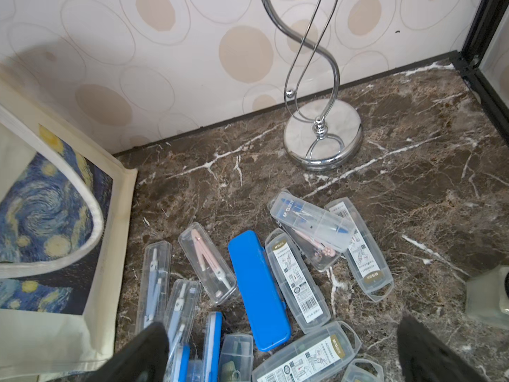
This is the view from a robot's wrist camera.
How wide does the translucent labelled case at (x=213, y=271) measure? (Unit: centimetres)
5.0
